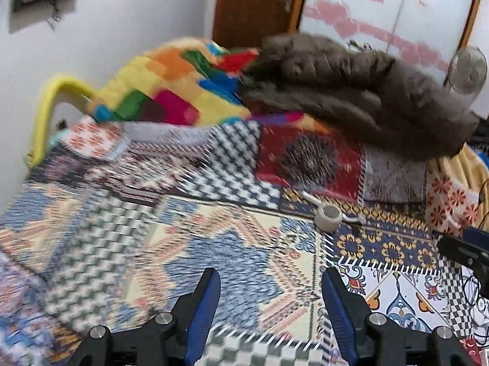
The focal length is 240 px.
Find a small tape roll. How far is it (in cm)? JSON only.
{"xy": [327, 218], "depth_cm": 30.9}
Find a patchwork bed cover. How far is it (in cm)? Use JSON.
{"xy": [116, 225], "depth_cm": 28.1}
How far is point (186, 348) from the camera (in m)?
0.067
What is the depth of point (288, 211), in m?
0.340
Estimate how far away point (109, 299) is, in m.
0.212
